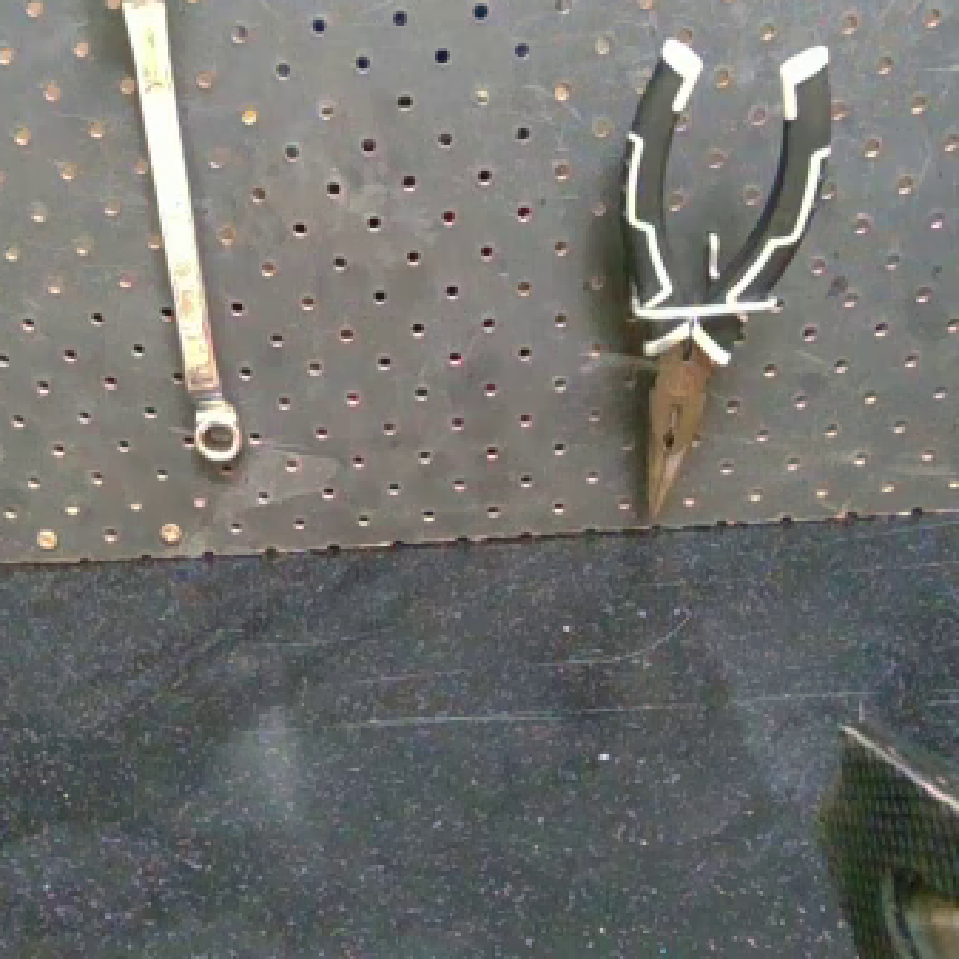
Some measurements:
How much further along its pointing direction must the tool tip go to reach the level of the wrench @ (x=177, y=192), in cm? 24.7 centimeters more.
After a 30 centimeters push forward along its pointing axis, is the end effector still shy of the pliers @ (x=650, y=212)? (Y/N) N
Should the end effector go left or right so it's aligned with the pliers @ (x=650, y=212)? Right for the pliers @ (x=650, y=212).
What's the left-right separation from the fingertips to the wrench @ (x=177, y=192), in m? From here, 0.076 meters left.
